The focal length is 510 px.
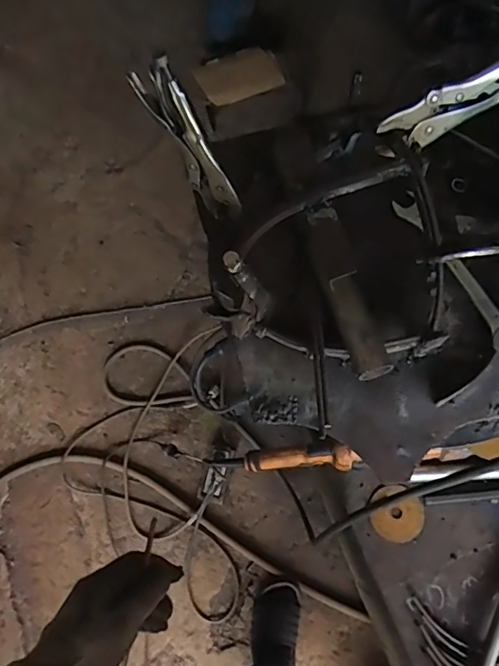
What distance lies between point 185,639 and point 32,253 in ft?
3.965

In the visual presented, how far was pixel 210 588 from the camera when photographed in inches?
47.30

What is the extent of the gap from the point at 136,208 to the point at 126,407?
67.9cm

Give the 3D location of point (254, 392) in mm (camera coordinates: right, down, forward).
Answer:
(4, 57, 489)

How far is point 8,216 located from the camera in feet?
6.057

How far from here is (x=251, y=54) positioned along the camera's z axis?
1599 mm

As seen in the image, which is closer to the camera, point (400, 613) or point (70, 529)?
point (400, 613)

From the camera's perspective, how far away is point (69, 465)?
4.392 feet

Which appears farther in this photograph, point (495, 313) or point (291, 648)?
point (291, 648)

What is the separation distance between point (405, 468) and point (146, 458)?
0.970 metres

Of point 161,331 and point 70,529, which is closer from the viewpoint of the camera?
point 70,529

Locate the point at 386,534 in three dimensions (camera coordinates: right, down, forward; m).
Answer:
(0.195, 0.287, 0.729)

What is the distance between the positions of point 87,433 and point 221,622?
0.577 m

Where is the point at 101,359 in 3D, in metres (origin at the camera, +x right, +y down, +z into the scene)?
(-0.416, 0.076, 1.440)

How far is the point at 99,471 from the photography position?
1325 millimetres

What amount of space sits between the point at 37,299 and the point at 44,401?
1.052 feet

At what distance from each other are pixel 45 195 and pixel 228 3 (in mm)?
877

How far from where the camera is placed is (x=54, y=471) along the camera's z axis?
133.7cm

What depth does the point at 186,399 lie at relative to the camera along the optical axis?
1.374 meters

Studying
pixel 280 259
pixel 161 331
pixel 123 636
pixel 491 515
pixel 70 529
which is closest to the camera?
pixel 123 636

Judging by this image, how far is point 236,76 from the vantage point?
5.207 ft

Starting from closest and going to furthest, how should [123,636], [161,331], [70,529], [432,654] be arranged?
[123,636], [432,654], [70,529], [161,331]

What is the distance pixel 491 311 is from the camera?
1.632 feet
